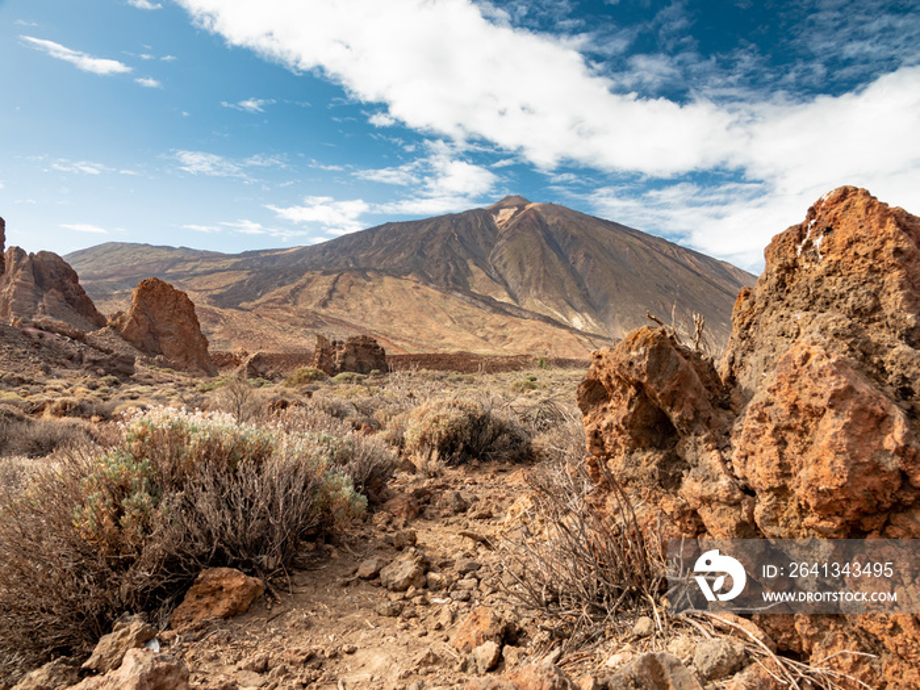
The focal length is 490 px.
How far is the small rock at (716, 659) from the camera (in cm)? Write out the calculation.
Edges: (692, 660), (746, 660)
Actual size: about 19.1 cm
Size in the image = 746 - 692 = 54 px
Depth = focal length * actual size / size in the image = 490 * 19.1 / 54 = 173.3 cm
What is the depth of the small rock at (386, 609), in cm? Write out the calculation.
Edges: (374, 608), (402, 608)
Actual size: about 16.9 cm
Size in the image = 402 - 374 = 28 px
Depth = focal length * actual size / size in the image = 490 * 16.9 / 28 = 295.8 cm
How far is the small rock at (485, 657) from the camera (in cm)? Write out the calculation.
Edges: (486, 641), (486, 672)
Actual size: about 14.5 cm
Size in the image = 672 - 641 = 31 px
Depth = focal length * actual size / size in the image = 490 * 14.5 / 31 = 229.2 cm
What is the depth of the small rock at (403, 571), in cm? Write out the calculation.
Edges: (381, 569), (425, 569)
Actual size: about 29.7 cm
Size in the image = 425 - 381 = 44 px
Depth = focal length * actual size / size in the image = 490 * 29.7 / 44 = 330.8 cm
